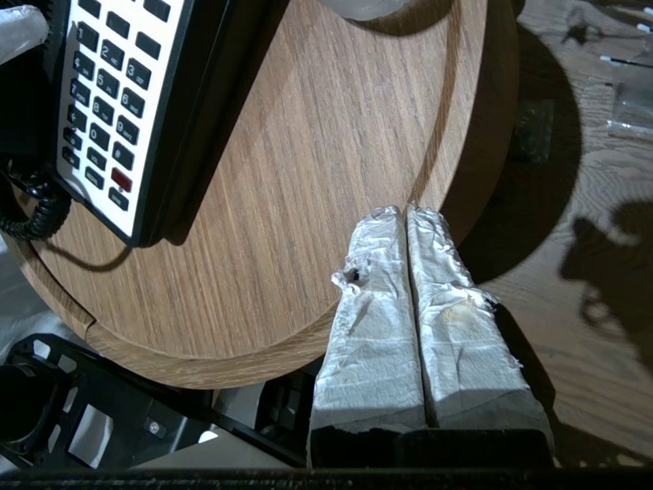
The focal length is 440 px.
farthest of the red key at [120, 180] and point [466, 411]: The red key at [120, 180]
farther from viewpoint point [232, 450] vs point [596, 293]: Point [596, 293]
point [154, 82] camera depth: 8.8 inches
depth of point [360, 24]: 8.5 inches
